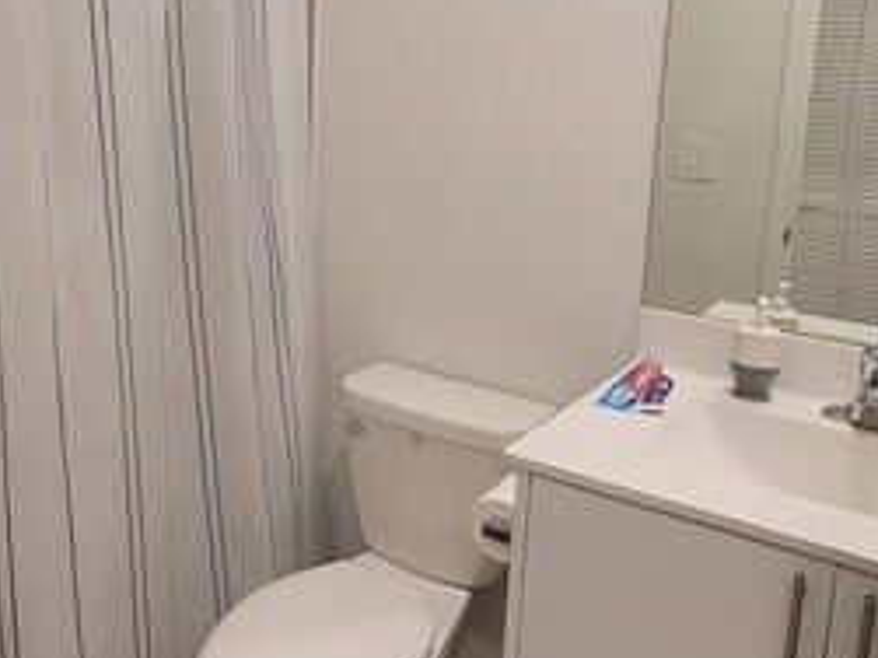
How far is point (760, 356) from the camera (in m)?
1.433
